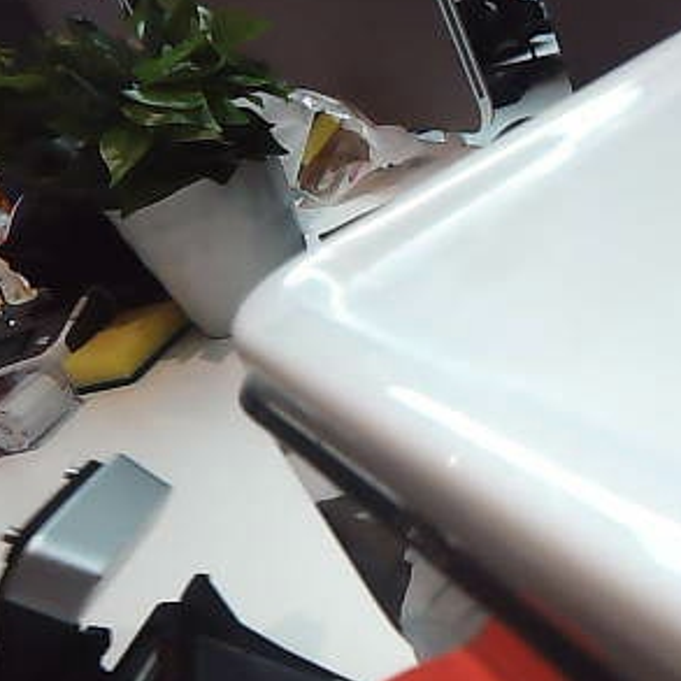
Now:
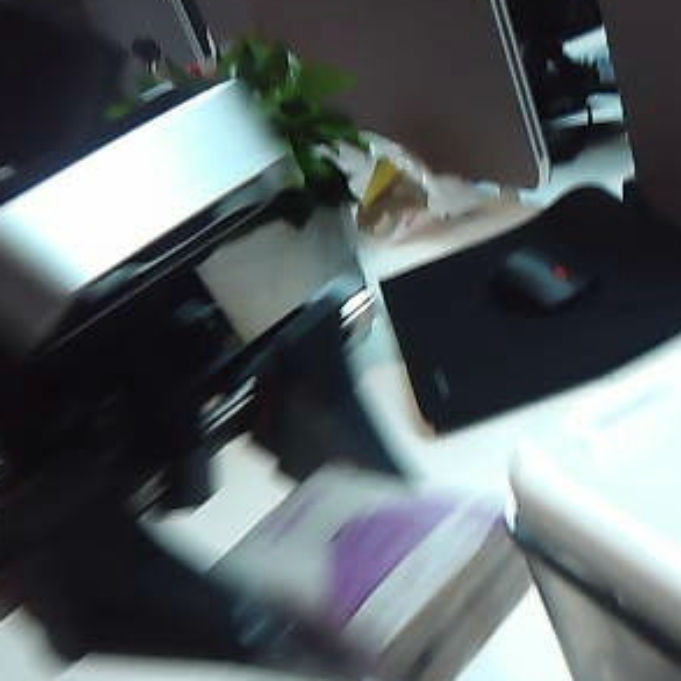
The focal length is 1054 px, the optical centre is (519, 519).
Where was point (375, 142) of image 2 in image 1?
[311, 99]
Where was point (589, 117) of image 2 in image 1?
[532, 56]
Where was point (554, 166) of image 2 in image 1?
[497, 107]
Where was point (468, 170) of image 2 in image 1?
[411, 122]
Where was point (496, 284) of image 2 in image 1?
hidden
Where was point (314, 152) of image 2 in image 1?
[232, 103]
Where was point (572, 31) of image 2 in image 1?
out of view
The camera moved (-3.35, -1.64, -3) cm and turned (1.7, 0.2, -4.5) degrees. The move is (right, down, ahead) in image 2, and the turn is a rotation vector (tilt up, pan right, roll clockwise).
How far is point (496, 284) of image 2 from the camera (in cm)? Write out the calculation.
Match in image 1: hidden, so can't triangulate
Depth ≈ 90.7 cm
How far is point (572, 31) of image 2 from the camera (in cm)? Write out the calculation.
Match in image 1: out of view, so can't triangulate
Depth ≈ 131.9 cm
